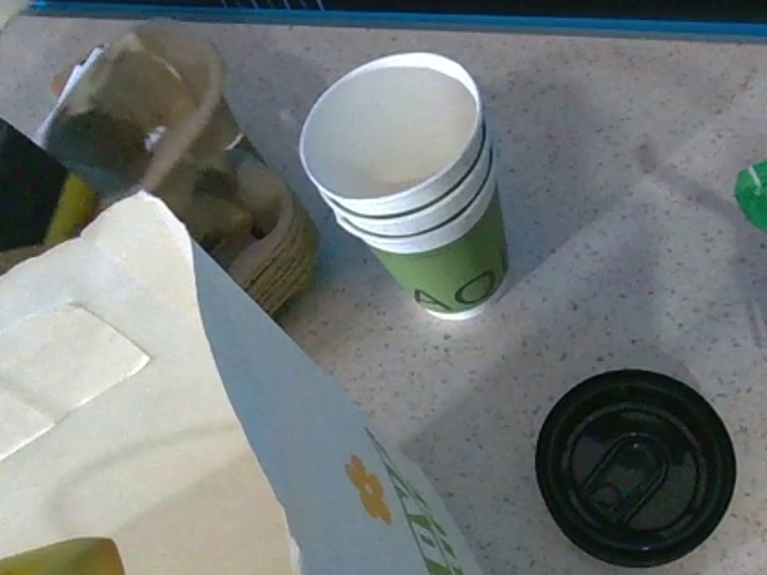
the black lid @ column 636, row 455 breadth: 88 mm
